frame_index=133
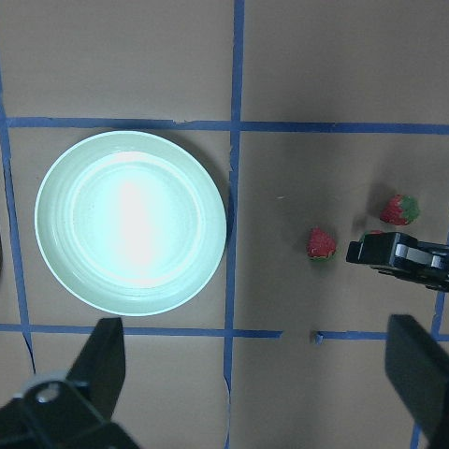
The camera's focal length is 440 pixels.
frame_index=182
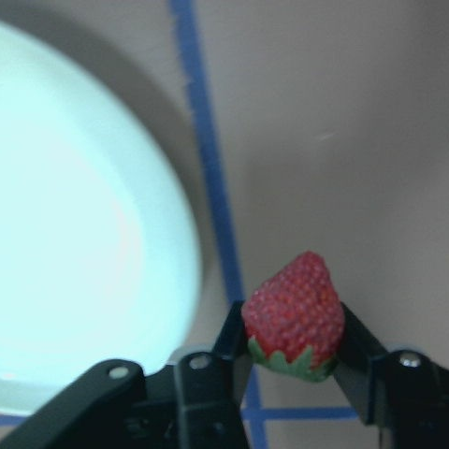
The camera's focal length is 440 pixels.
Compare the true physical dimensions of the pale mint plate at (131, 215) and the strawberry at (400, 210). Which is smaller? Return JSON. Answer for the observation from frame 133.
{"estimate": "strawberry"}
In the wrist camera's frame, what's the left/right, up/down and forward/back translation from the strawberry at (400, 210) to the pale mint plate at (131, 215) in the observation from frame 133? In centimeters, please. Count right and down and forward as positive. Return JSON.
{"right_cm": -27.4, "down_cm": 0.4, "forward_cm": 2.9}
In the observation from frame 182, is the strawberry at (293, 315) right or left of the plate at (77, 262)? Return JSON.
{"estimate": "right"}
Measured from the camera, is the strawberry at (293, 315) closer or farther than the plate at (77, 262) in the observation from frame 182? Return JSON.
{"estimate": "closer"}
